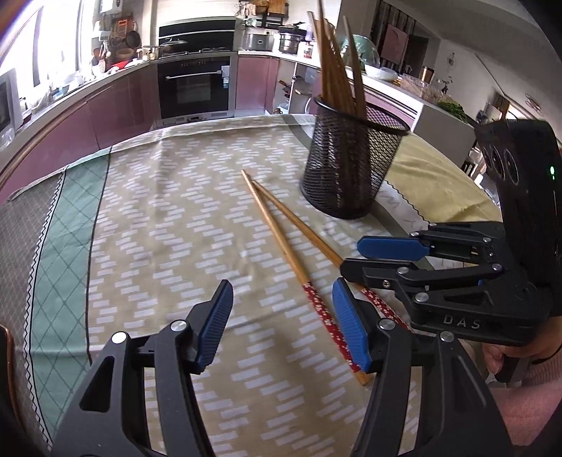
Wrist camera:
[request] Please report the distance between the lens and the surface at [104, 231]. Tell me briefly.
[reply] 15.1 centimeters.
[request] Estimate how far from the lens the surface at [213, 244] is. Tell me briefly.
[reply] Looks like 16.4 centimeters.
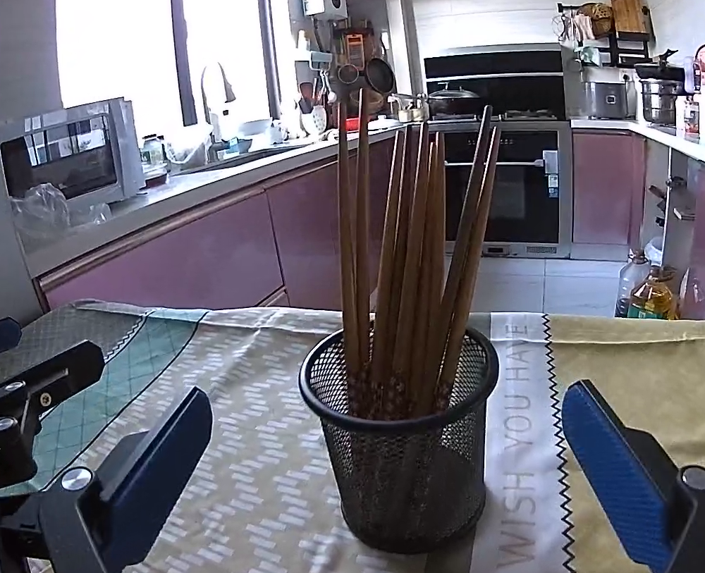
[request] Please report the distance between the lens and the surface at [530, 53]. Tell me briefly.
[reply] 222.6 centimeters.
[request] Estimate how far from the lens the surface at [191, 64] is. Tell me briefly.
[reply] Looks like 172.4 centimeters.
